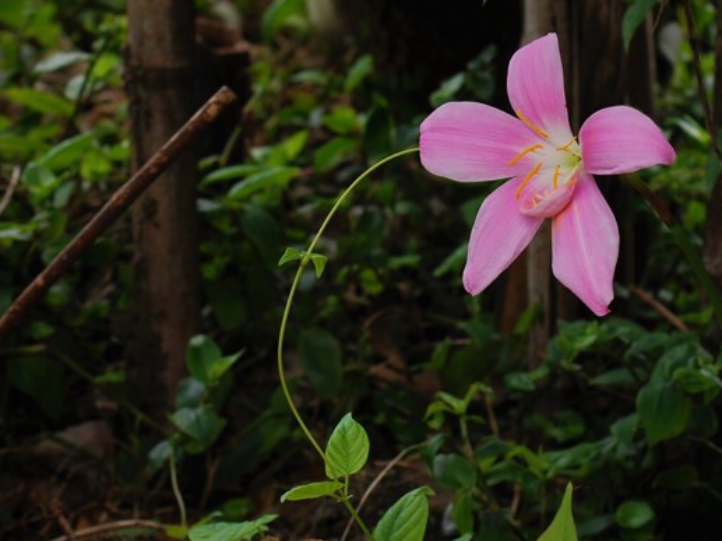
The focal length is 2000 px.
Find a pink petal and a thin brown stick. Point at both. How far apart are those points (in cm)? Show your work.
Pink petal: pixel (585, 246), depth: about 59.1 cm
Thin brown stick: pixel (80, 245), depth: about 79.5 cm
Difference across the image: about 19.9 cm
Depth difference = 79.5 - 59.1 = 20.4 cm
Total distance = sqrt(difference across the image^2 + depth difference^2) = sqrt(19.9^2 + 20.4^2) = 28.5 cm
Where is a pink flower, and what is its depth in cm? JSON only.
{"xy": [542, 175], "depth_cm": 61.6}
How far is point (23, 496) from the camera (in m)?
0.893
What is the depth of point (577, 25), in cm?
86.9
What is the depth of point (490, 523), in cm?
80.1
